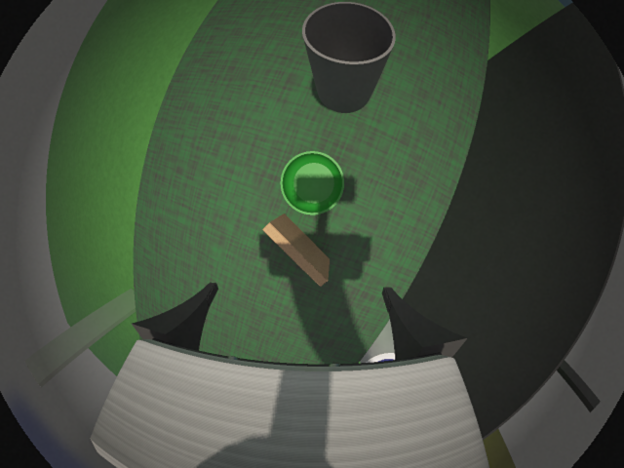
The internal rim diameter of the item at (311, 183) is 0.076 meters.
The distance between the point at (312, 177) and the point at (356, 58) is 0.178 meters.
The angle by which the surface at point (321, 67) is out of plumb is 0 degrees.
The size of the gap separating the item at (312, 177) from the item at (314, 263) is 0.020 meters.
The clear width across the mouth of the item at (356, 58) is 0.075 meters.
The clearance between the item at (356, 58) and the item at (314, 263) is 0.161 meters.
